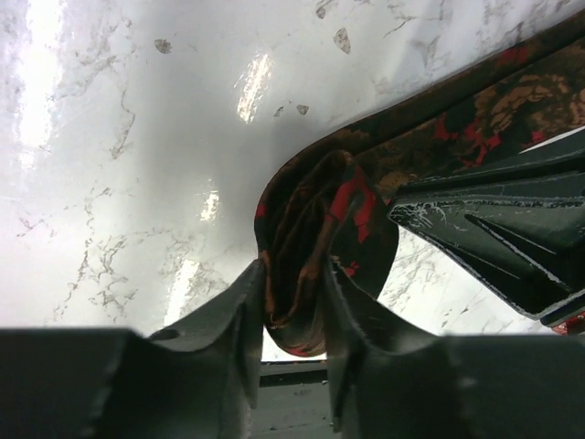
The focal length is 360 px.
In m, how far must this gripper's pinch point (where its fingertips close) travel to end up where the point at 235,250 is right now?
0.06

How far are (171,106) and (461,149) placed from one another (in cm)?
15.3

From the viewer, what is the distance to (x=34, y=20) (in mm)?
116

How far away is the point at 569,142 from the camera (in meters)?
0.15

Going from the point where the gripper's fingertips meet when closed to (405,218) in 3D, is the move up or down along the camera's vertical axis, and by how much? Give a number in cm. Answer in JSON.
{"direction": "up", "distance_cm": 2.0}

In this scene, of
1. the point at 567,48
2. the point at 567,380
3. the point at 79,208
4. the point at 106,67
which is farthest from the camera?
the point at 567,48

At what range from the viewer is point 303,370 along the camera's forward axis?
30.1 cm

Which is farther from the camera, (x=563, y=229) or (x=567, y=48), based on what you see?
(x=567, y=48)

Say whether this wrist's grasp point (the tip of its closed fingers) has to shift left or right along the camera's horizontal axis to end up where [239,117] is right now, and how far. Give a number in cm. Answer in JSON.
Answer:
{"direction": "left", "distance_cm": 2.4}

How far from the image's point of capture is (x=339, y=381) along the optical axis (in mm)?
83

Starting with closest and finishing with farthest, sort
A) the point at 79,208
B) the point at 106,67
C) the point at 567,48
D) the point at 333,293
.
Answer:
the point at 333,293 → the point at 106,67 → the point at 79,208 → the point at 567,48

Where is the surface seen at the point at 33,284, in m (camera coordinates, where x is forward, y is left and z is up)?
(0.169, 0.126, -0.030)

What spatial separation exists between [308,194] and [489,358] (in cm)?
12.9

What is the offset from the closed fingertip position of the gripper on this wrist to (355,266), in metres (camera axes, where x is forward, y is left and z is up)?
(0.010, -0.027, -0.002)

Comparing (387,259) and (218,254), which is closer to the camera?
(387,259)

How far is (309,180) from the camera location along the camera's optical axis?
169mm

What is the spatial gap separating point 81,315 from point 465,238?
197 millimetres

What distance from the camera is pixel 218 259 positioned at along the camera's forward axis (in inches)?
7.85

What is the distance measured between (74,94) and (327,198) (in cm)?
10.5

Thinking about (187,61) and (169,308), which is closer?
(187,61)

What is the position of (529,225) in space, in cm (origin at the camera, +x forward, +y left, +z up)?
(14.3, -9.4, -0.2)

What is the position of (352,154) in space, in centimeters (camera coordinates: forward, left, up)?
(18.0, -2.7, 3.4)

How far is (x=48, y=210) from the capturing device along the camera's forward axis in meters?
0.15

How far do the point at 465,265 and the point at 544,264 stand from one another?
0.100 ft

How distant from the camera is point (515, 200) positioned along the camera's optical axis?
0.14m

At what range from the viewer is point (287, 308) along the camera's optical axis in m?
0.14

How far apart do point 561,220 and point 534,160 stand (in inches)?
1.13
